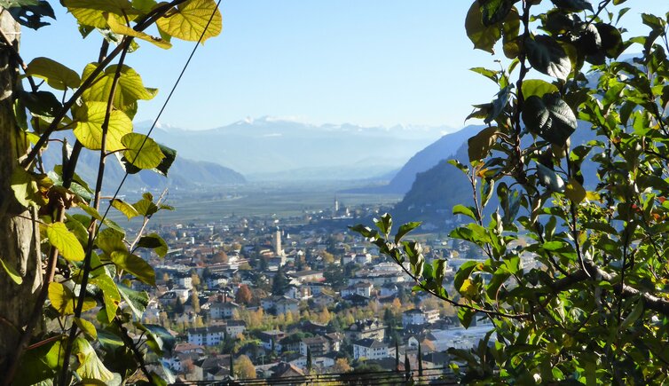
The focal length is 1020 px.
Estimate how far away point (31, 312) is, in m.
1.70
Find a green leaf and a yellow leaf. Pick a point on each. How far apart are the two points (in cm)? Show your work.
Green leaf: pixel (123, 87), depth ≈ 170.7 cm
Yellow leaf: pixel (135, 33), depth ≈ 168.5 cm
Offset in the image plane ≈ 9.0 cm
Depth offset = 170.7 - 168.5 = 2.2 cm
Distance = √(offset in the image plane² + depth offset²) = √(9.0² + 2.2²) = 9.3 cm
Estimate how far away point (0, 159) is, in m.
1.69
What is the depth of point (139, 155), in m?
1.71
